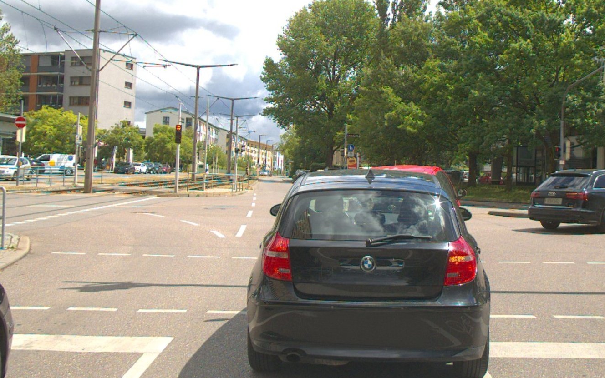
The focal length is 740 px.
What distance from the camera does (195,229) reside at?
1659 cm

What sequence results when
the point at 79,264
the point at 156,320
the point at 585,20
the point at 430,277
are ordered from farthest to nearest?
the point at 585,20 > the point at 79,264 > the point at 156,320 > the point at 430,277

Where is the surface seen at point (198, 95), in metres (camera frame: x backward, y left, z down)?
(-63.02, 8.87, -7.66)

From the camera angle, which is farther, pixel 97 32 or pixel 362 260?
pixel 97 32

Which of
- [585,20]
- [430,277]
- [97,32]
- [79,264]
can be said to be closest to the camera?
[430,277]

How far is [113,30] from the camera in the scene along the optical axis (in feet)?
101

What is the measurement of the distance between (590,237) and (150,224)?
9.99 meters

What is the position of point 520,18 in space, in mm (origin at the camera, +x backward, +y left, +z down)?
(-36166, -10950, -8166)

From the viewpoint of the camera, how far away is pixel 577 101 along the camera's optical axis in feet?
110

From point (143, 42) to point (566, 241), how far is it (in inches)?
937

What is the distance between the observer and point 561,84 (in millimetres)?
35920

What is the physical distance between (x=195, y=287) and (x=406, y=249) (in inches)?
188

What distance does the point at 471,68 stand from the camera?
37761mm

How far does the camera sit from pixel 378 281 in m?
4.59

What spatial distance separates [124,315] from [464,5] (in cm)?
4596

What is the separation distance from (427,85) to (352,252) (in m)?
42.0

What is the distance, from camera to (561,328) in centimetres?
680

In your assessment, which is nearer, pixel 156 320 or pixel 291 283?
pixel 291 283

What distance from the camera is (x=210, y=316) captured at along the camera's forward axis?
24.0ft

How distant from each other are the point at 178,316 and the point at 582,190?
12.2 meters

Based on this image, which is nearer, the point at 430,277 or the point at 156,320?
the point at 430,277

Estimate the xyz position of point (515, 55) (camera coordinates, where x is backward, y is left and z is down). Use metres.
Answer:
(-36.24, -10.70, -6.38)

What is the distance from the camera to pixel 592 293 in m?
8.59
